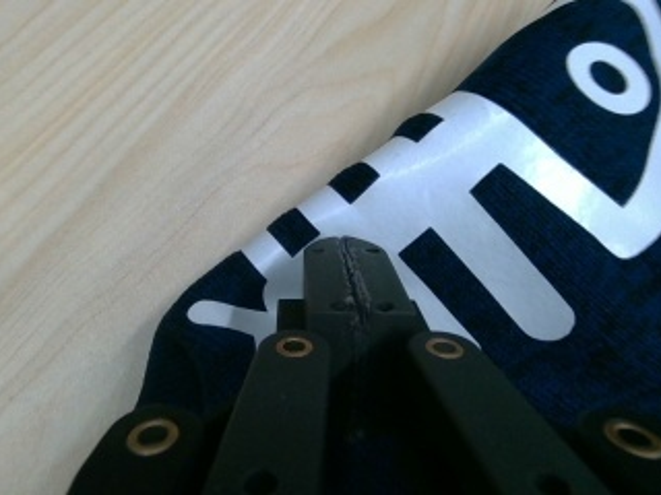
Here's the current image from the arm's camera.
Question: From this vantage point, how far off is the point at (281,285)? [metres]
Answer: 0.11

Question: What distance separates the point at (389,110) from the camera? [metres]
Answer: 0.16

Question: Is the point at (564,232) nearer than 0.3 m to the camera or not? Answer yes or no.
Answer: yes

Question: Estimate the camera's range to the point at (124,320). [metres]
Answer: 0.13

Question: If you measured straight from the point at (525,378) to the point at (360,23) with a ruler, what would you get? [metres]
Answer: 0.14

